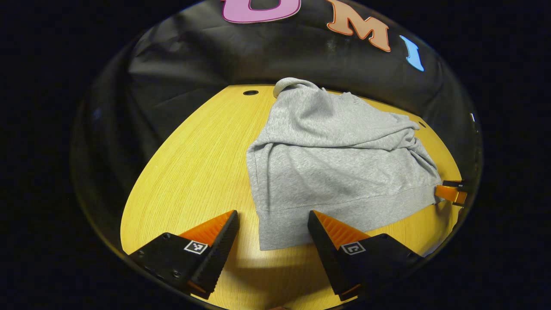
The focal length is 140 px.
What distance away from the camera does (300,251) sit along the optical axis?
11.9cm

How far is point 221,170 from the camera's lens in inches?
8.06

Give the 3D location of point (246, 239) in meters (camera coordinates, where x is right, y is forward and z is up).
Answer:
(-0.033, 0.131, -0.109)

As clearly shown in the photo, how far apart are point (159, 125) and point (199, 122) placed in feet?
1.14

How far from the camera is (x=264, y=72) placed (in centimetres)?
44.7

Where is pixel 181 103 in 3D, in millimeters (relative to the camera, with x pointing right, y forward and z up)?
(-413, 454, 267)

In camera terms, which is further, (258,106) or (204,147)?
(258,106)

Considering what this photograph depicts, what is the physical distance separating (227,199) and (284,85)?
28.0 centimetres

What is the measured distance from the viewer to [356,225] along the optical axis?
12.8cm

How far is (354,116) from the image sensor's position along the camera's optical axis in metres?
0.30

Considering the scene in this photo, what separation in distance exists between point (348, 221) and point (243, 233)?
0.420ft

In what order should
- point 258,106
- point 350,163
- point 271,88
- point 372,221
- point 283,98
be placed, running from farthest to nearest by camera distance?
point 271,88 > point 258,106 > point 283,98 > point 350,163 > point 372,221

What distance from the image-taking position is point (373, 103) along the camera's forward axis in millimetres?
442

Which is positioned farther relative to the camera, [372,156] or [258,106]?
[258,106]

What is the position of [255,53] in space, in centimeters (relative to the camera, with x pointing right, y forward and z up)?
(-7.5, 36.6, 43.3)

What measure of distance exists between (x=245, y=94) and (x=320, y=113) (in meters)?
0.31

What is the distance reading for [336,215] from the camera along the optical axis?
142 millimetres

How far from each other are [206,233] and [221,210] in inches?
2.87

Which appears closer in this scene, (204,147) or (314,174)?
(314,174)

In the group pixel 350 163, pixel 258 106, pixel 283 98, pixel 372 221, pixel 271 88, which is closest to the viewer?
pixel 372 221

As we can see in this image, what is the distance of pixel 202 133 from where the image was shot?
0.28 metres

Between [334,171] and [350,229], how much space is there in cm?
11.1

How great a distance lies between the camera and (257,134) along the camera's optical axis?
0.889 feet
